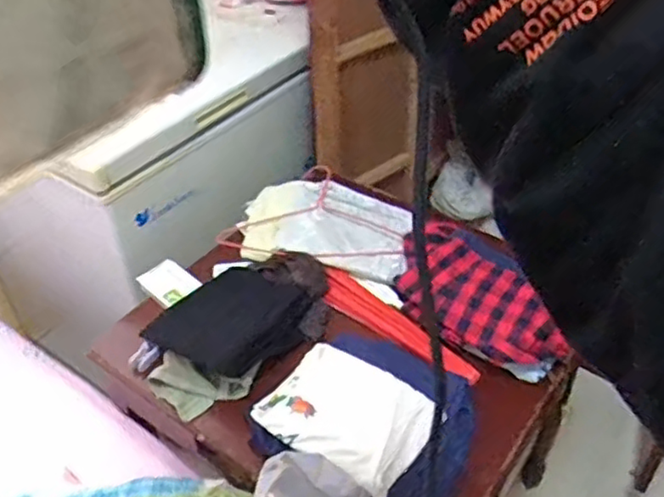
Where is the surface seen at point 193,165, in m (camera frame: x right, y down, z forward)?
(-0.285, -0.170, 1.343)

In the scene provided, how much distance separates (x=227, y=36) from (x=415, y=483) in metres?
1.168

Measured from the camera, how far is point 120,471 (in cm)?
109.2

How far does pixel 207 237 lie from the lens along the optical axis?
54.66 inches

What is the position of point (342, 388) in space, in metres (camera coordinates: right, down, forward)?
(0.015, 0.203, 0.967)

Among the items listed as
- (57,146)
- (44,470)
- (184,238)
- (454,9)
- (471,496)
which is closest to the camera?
(454,9)

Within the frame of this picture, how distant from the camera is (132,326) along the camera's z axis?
110.9 cm

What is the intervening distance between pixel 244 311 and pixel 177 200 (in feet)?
1.132

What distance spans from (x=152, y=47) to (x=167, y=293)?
0.869 metres

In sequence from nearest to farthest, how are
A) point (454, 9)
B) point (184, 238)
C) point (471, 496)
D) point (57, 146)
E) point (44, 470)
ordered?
point (454, 9)
point (57, 146)
point (471, 496)
point (44, 470)
point (184, 238)

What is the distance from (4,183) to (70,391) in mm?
981

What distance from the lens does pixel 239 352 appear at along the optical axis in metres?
1.041

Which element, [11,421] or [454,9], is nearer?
[454,9]

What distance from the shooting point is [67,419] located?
3.770ft

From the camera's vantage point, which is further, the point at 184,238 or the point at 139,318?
the point at 184,238

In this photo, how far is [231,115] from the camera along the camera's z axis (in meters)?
1.358

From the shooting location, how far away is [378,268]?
1.185 meters

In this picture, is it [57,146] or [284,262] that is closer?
[57,146]

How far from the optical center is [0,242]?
173.9 cm

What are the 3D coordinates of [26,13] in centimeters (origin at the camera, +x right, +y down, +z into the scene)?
(-13.3, -10.2, 28.2)

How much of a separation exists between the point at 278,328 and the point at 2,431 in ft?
1.708

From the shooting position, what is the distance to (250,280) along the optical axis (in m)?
1.168

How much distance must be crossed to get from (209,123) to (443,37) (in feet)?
3.669
